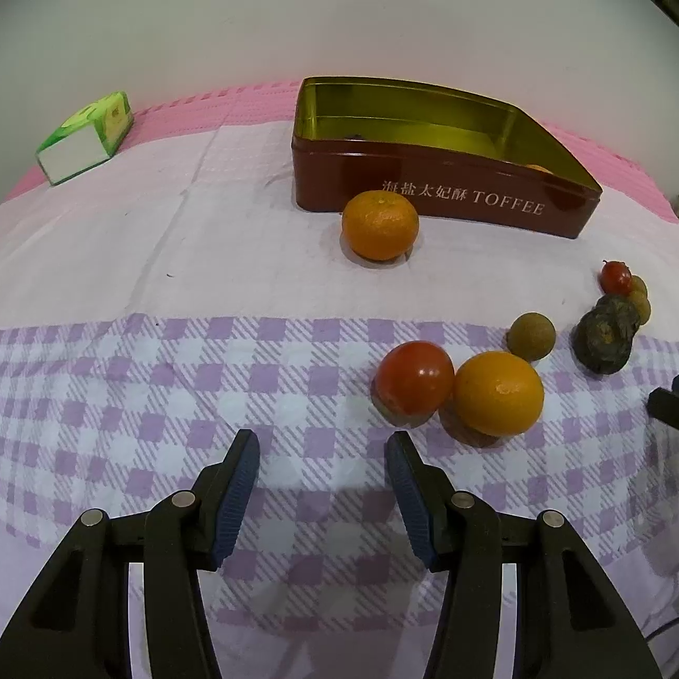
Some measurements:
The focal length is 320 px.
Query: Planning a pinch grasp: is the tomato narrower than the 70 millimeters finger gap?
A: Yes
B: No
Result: A: Yes
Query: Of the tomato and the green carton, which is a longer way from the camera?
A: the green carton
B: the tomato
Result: A: the green carton
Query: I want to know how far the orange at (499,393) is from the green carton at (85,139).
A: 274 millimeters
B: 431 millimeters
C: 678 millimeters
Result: B: 431 millimeters
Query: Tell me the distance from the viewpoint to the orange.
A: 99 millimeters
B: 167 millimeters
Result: A: 99 millimeters
